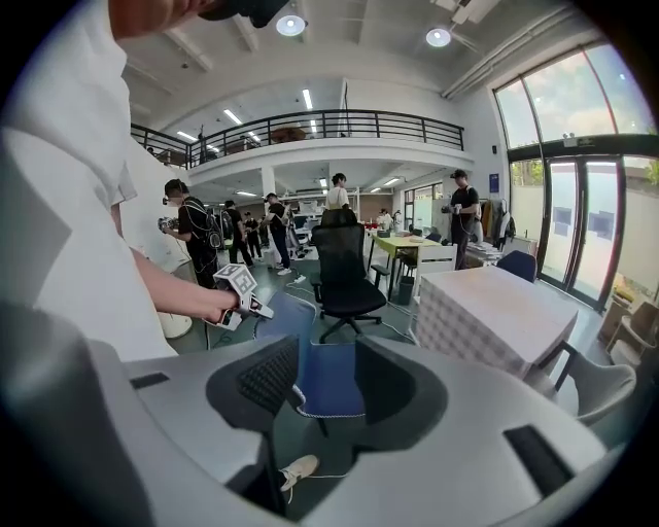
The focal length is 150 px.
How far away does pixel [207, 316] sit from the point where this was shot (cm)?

Somewhere near 30.5 cm.

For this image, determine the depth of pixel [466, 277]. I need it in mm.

Approximately 733 mm.

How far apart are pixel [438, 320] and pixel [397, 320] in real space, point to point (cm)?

Just about 96.9 cm.

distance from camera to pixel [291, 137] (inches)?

It's about 135.6 in away.

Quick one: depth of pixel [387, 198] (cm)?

Depth: 566.8 cm.

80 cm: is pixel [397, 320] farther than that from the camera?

Yes.

